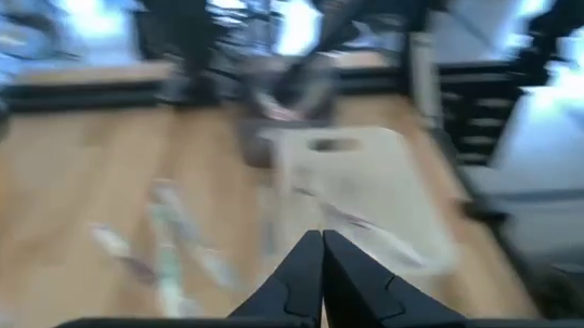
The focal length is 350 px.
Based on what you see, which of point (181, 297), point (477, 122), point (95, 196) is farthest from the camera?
point (477, 122)

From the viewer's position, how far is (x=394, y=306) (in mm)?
60

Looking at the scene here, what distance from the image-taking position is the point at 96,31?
3233 millimetres

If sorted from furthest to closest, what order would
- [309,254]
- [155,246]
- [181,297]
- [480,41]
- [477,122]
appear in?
[480,41]
[477,122]
[155,246]
[181,297]
[309,254]

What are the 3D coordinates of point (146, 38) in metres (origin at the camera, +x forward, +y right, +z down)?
(2.333, -0.953, -0.824)

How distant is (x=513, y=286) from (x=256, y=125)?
0.327 m

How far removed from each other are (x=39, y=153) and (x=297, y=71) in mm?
417

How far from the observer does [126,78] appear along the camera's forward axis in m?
0.693

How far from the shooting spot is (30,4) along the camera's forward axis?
9.145ft

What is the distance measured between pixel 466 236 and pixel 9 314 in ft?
1.548

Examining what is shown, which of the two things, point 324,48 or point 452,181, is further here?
point 324,48

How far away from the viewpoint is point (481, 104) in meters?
0.644

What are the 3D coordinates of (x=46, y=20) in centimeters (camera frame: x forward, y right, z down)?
(284.7, -197.4, -115.5)

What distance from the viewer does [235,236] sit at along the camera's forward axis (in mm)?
393

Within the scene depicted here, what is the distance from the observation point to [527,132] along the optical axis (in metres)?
1.954

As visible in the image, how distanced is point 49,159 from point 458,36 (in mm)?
3247

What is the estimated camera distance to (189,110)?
0.607 meters

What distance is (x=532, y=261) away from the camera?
0.357 m

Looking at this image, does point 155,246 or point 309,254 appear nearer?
point 309,254

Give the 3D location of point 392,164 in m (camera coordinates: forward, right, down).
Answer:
(0.414, 0.119, 0.000)

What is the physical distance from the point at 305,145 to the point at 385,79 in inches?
11.93

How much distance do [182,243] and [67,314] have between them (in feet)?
0.403
